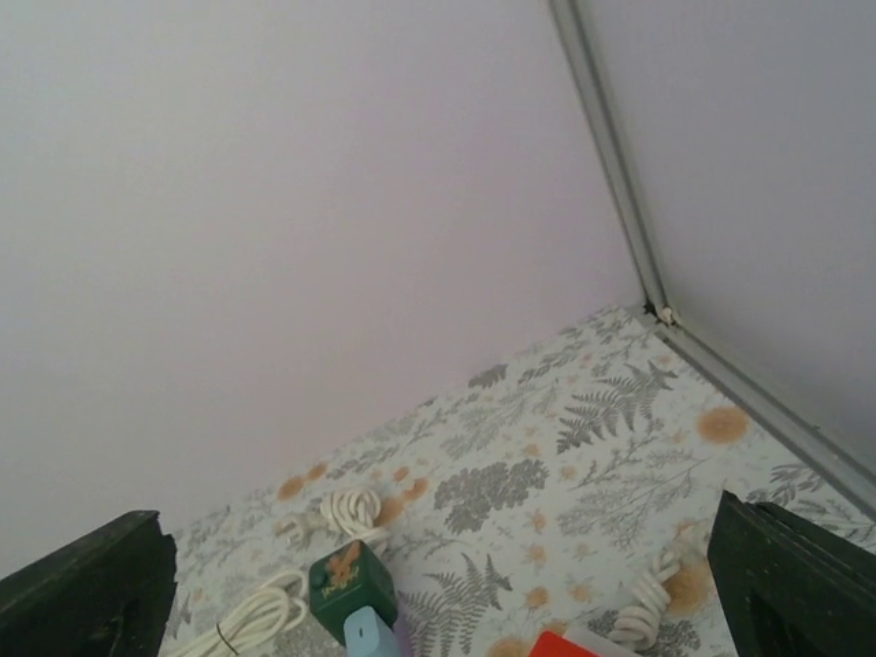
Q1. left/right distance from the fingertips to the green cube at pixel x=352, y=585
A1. left: 8.2 cm

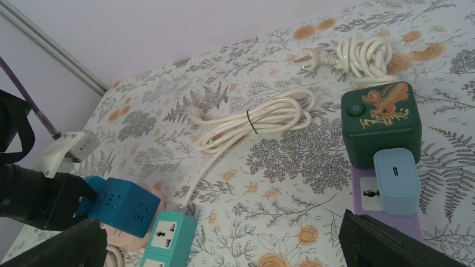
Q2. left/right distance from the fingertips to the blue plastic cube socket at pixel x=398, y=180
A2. right: 13.0 cm

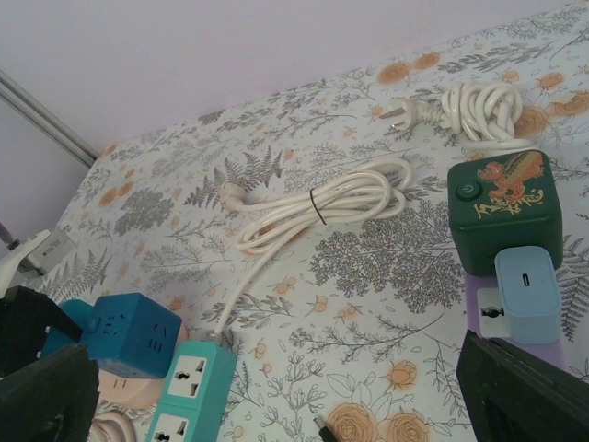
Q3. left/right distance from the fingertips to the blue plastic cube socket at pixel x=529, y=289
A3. right: 13.0 cm

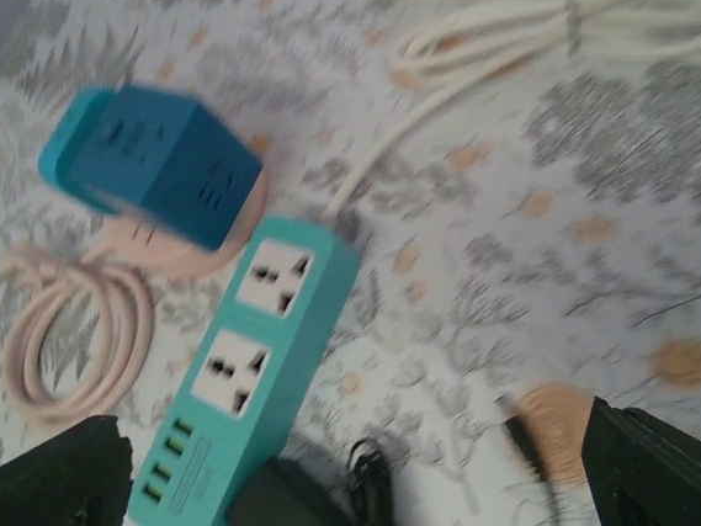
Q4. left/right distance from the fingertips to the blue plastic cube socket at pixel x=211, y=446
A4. left: 7.1 cm

